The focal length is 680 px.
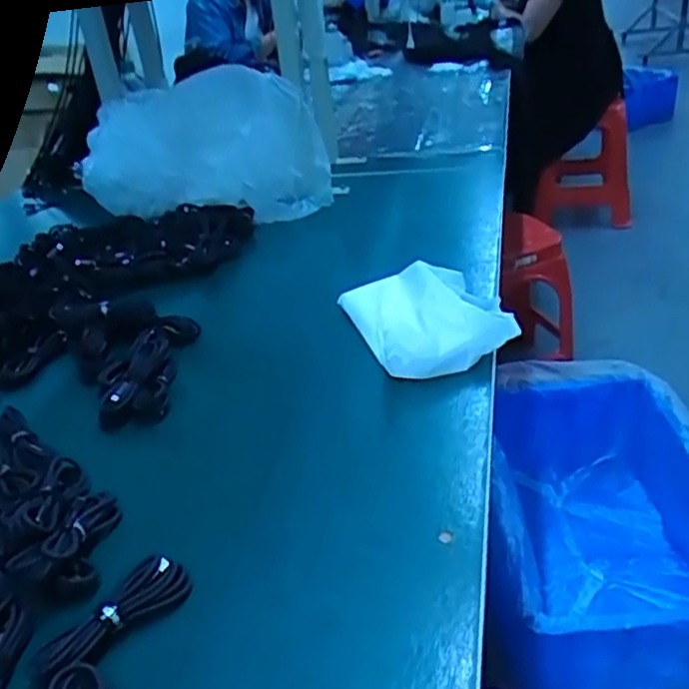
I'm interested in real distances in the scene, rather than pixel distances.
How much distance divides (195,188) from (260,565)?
2.208 ft

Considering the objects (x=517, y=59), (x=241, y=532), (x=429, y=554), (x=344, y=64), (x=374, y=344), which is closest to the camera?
(x=429, y=554)

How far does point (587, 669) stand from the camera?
3.343 feet

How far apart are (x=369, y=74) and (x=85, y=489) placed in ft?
4.859

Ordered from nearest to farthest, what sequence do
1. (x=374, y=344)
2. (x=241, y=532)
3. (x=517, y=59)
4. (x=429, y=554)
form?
1. (x=429, y=554)
2. (x=241, y=532)
3. (x=374, y=344)
4. (x=517, y=59)

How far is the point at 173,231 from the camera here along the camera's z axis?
3.264ft

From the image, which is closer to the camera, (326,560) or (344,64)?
(326,560)

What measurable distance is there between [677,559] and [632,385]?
367 millimetres

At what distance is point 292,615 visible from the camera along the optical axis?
46.9cm

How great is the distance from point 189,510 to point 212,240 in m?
0.488

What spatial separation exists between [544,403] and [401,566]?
1.133m

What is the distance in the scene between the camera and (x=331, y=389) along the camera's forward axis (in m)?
0.702

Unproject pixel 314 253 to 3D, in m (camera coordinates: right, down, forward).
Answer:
(-0.047, -0.140, 1.050)

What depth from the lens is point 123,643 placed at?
1.494 ft

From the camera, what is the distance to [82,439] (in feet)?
2.108

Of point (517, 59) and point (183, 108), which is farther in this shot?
point (517, 59)

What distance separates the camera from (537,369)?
1.500 meters

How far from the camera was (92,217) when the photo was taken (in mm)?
1405

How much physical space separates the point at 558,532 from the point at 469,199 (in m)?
0.830

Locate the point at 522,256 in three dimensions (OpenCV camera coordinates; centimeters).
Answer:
(42.7, -21.2, 163.8)

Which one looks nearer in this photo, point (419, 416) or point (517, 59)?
point (419, 416)

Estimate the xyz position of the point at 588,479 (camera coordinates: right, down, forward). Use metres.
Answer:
(0.569, 0.315, 1.593)

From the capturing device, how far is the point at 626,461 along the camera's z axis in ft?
5.214
